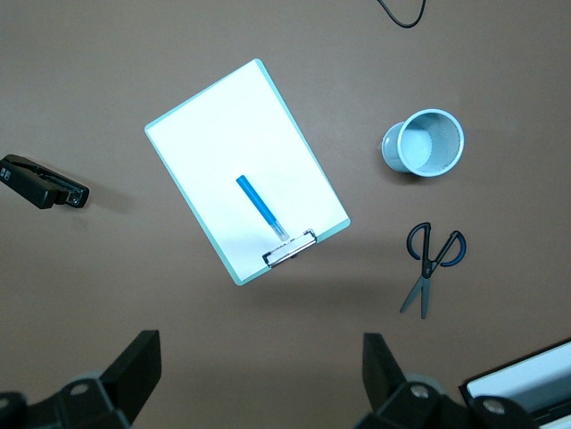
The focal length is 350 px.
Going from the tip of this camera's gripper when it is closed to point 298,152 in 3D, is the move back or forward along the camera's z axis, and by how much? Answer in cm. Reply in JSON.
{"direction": "forward", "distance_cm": 39.9}

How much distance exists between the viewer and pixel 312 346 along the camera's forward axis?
23.53 inches

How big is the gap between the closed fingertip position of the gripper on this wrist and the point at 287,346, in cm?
46.7

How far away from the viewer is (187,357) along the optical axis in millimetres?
608

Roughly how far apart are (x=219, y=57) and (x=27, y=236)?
1.485 feet

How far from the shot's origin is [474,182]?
0.559m

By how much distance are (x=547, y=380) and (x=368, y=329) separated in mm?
304

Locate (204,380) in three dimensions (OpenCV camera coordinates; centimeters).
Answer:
(-14.8, 29.2, 61.2)

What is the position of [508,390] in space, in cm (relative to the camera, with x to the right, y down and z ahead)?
(36.8, 29.1, 57.1)

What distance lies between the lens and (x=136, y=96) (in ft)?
1.851

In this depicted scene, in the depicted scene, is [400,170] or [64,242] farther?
[64,242]

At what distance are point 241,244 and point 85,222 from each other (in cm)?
27.3

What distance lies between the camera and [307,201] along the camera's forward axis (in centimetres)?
57.0

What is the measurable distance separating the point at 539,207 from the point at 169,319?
25.56 inches

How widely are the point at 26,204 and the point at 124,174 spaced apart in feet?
0.600

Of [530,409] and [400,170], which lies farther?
[530,409]

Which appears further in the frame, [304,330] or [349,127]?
[304,330]

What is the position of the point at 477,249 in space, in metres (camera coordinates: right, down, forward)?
(0.316, 0.056, 0.570)

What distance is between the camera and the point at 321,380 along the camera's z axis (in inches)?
23.77

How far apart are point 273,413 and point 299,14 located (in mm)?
676

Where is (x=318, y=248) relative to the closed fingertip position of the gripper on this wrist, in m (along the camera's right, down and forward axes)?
(0.062, -0.006, 0.416)

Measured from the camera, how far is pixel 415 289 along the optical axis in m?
0.579

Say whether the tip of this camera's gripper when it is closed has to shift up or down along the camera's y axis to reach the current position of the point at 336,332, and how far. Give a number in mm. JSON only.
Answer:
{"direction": "down", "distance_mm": 141}

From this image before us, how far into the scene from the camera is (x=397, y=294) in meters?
0.583

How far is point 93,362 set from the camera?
616mm
